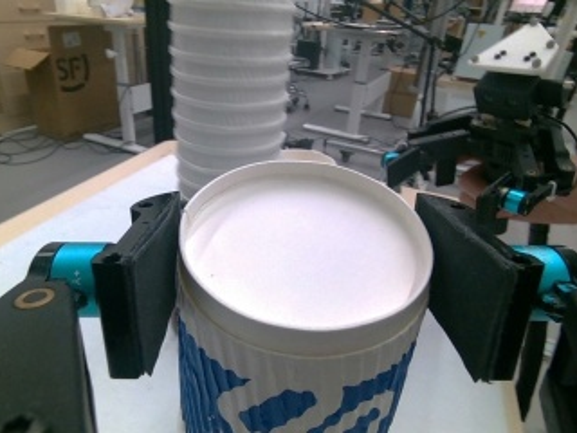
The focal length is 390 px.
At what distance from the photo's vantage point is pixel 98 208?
49.8 centimetres

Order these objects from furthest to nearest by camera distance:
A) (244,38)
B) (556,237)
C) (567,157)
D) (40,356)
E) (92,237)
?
(556,237), (92,237), (567,157), (244,38), (40,356)

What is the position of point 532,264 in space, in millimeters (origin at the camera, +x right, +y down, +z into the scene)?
(43, 9, 72)

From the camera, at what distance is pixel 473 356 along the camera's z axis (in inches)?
3.19

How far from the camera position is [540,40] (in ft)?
0.980

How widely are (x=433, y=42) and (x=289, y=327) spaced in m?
1.777

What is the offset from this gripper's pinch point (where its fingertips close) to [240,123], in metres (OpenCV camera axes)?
(-0.032, -0.065, 0.129)

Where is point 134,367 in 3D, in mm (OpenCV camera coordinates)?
(-31, 30, 75)

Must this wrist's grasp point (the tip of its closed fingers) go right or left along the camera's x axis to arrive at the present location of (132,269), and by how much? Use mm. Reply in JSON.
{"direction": "left", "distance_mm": 31}

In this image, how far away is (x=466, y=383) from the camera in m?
0.321

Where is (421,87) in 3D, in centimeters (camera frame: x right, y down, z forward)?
(60.0, -58.8, 182.5)

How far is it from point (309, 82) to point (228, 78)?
14.671ft

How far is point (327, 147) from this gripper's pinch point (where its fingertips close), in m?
2.525

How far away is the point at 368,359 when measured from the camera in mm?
76

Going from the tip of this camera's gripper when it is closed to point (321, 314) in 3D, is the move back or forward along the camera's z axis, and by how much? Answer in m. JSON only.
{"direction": "back", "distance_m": 0.035}

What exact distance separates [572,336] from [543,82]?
0.920 feet

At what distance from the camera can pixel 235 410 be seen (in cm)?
8.2

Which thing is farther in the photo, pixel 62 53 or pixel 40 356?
pixel 62 53

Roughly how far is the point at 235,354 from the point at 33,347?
3.5cm

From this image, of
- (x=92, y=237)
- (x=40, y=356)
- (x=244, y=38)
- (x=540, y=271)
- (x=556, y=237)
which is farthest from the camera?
(x=556, y=237)

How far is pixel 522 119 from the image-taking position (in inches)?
12.00

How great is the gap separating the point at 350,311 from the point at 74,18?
236.7 centimetres

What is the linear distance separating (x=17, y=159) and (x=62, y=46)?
699 millimetres

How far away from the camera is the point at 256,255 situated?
90 mm

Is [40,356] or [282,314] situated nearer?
[40,356]

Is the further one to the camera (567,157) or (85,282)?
(567,157)

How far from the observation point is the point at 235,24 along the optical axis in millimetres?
215
